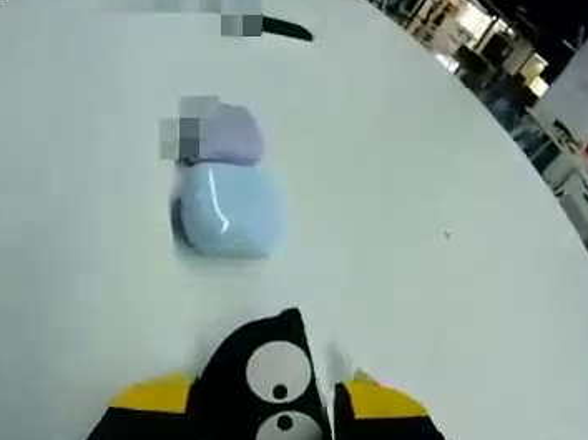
<question>the light blue case how wide
I need it in cm. Tell me briefly.</question>
<answer>Just about 4.9 centimetres.</answer>
<question>Looking at this photo, what's the depth of the light blue case? I need it in cm. Tell me briefly.</question>
<answer>Maybe 15.7 centimetres.</answer>
